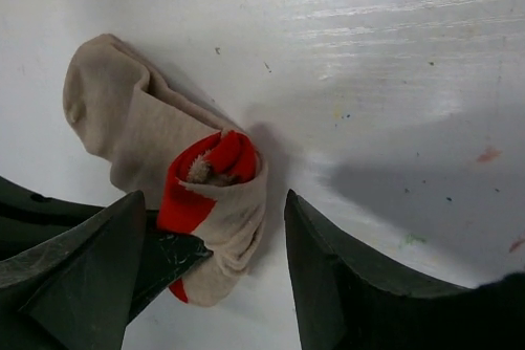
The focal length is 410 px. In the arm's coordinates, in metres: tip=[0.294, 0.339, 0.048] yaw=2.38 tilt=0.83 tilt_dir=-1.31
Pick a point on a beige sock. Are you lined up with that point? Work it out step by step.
Beige sock: pixel (130, 121)
Where the gripper would land, going straight down: (233, 192)
Error right in the image ≈ -0.066 m
Error up in the image ≈ 0.010 m
Image right, in the arm's axes = (cos(yaw), sin(yaw)) = (cos(2.38), sin(2.38)) = (-0.724, 0.690)
Image up, in the arm's axes = (-sin(yaw), cos(yaw)) = (-0.690, -0.724)
Move = error right * image right + error up * image up = -0.066 * (-0.724, 0.690) + 0.010 * (-0.690, -0.724) = (0.041, -0.053) m
Target = tip + move = (0.294, 0.339) + (0.041, -0.053) = (0.335, 0.286) m
Distance to move = sqrt(0.041^2 + (-0.053)^2) = 0.067 m
Lined up (within 0.02 m)? 0.067 >= 0.02, so no
